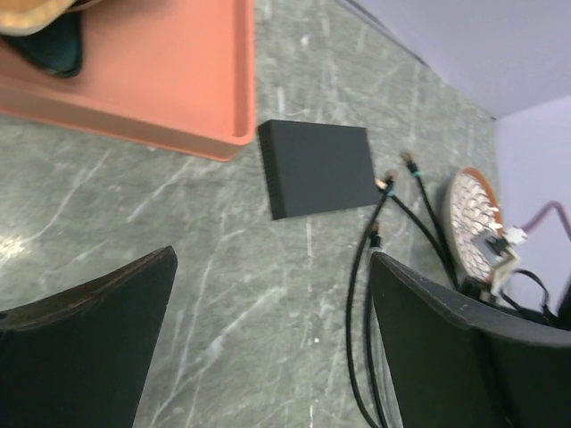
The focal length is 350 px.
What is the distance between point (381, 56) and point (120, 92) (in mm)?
421

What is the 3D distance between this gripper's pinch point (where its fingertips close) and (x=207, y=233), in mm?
177

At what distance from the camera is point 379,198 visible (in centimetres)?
48.3

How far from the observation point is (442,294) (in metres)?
0.095

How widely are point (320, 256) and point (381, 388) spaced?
0.190 meters

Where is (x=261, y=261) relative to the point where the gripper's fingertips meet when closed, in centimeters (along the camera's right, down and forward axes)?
(-1.6, 2.8, 19.9)

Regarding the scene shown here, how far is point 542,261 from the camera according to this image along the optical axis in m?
0.751

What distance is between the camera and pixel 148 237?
28.2cm

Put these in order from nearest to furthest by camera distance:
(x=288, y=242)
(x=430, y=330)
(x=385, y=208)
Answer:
(x=430, y=330), (x=288, y=242), (x=385, y=208)

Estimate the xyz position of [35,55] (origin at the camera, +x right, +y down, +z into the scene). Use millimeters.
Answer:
(-148, -96, 205)

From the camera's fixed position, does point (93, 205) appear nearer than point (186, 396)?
Yes

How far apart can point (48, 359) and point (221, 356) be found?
25.4 centimetres

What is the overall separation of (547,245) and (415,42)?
0.519m

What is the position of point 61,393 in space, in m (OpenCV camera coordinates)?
(-0.049, 0.039, 0.075)

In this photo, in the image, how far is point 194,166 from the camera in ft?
1.039

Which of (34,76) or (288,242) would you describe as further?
(288,242)

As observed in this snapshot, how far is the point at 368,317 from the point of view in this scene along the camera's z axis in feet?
1.415

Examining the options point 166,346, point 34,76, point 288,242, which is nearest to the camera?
point 34,76

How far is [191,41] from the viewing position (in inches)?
12.53

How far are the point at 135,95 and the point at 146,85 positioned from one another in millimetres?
15

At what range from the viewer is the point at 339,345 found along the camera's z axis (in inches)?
15.72

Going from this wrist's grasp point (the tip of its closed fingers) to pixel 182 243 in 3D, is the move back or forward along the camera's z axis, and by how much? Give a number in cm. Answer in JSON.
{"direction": "forward", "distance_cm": 15.0}

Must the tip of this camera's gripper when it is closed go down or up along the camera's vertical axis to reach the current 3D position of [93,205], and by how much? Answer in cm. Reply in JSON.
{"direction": "up", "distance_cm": 2.6}

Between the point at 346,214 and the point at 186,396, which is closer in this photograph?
the point at 186,396

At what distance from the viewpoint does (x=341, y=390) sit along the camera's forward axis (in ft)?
1.284

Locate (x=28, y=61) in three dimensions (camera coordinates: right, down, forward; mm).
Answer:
(-160, -96, 215)

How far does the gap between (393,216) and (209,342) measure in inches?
12.62
